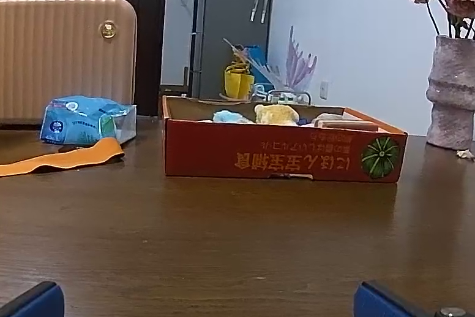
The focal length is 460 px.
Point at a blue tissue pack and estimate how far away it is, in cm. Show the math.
Pixel: (84, 120)
Endpoints: (43, 118), (135, 125)
Size in the image = √((135 - 43)² + (125 - 118)²) = 92 px
True size ≈ 14.6 cm
Distance = focal length · true size / size in the image = 460 · 14.6 / 92 = 73.0 cm
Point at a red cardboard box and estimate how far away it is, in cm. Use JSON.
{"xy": [282, 151], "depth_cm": 56.6}
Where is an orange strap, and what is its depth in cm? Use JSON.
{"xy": [41, 163], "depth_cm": 56.0}
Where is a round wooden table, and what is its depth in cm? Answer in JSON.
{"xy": [212, 248], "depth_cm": 37.7}
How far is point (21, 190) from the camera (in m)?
0.471
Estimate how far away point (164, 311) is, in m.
0.283
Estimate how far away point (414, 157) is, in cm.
76.9
